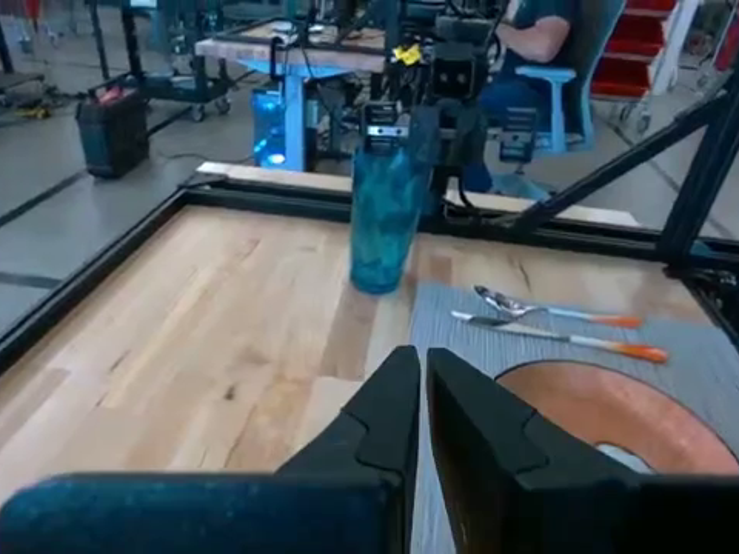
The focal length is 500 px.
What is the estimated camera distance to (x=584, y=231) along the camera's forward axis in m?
0.76

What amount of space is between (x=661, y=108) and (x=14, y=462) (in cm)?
499.1

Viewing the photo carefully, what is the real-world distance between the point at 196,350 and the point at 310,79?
6.317ft

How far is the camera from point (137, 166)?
9.798 feet

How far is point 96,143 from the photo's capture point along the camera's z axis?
269.1cm

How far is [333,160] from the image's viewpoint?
2.80 metres

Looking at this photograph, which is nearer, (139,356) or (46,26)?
(139,356)

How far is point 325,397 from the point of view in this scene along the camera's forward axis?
1.485ft

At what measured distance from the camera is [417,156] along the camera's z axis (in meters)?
0.52

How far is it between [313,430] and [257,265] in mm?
276

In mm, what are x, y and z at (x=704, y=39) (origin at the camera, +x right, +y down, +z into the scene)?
(2976, -2113, 4370)

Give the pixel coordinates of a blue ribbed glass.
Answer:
[385, 217]

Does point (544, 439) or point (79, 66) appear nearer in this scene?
point (544, 439)

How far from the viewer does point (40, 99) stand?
3737mm

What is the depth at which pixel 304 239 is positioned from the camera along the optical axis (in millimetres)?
701

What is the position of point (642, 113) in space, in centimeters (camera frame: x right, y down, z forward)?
(231.9, -139.0, 418.6)

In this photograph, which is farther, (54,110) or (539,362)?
(54,110)

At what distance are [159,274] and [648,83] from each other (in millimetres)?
4686
